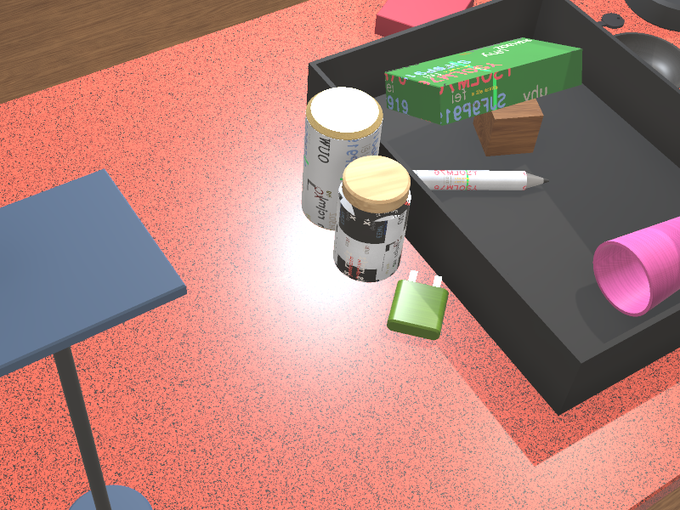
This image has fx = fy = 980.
Operator: How far is the box at (483,80) from me, looking through this camera in centimeters?
Robot: 87.8 centimeters
Operator: Hey, which is nearer the camera, the marker at (478,179) or the key at (612,20)?
Robot: the marker
Operator: Quick one: depth of pixel (592,0) in centimeters?
Robot: 117.5 centimeters
Operator: Guess how far pixel (501,296) is from the lens. Measure in centimeters.
Robot: 79.9 centimeters
Operator: Which is closer to the camera if you compare pixel (178,334) and pixel (645,195)?
Robot: pixel (178,334)
Operator: Which sits further from the lens, pixel (134,74) or the plug at (418,308)?
Robot: pixel (134,74)
Operator: Estimate the real-world distance between the marker at (478,179) and the key at (612,20). Measure in centimeters.
Robot: 34.3 centimeters
